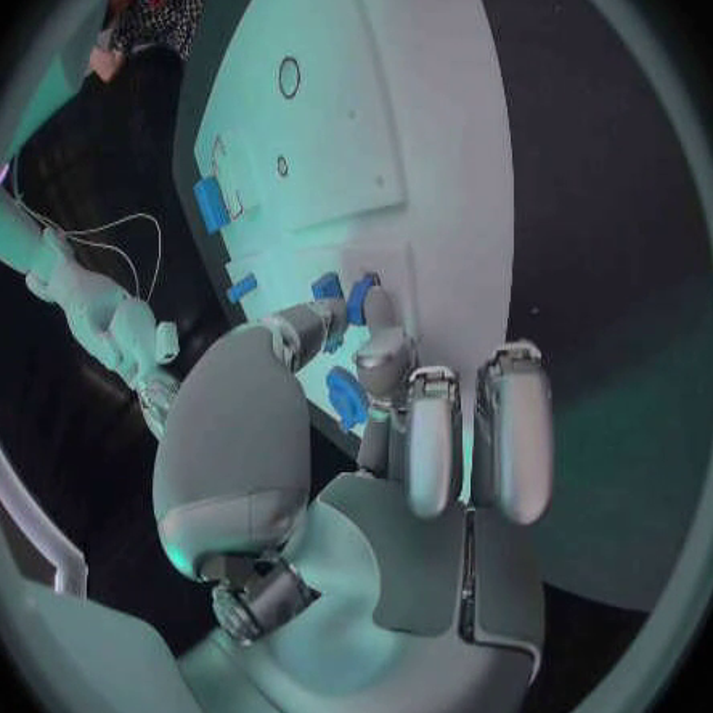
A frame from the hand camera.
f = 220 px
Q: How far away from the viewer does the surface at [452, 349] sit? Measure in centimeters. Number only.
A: 12.5
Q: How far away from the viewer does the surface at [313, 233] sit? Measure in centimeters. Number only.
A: 15.3
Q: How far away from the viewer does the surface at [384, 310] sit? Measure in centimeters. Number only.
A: 12.2
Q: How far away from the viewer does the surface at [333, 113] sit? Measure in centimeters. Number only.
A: 8.6
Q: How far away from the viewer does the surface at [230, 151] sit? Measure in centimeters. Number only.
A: 14.3
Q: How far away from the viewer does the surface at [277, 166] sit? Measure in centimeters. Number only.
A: 13.2
